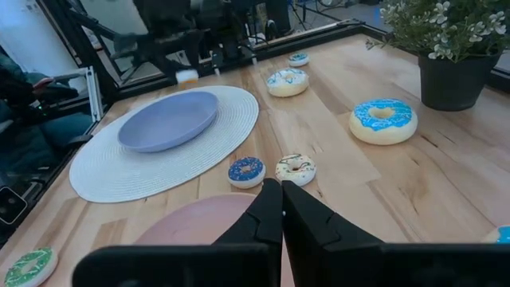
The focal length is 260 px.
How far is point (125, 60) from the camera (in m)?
0.419
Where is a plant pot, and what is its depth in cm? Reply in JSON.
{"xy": [454, 80], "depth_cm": 32.3}
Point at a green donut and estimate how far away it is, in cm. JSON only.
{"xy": [24, 275], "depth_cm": 27.2}
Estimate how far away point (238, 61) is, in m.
0.704
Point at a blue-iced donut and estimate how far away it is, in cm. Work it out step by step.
Location: (247, 171)
Edge pixels: (229, 172), (264, 172)
Size in pixels = 264 - 229 = 35 px
Actual size ≈ 4.6 cm
Distance = focal length · actual size / size in pixels = 260 · 4.6 / 35 = 34.2 cm
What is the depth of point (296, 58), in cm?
62.4
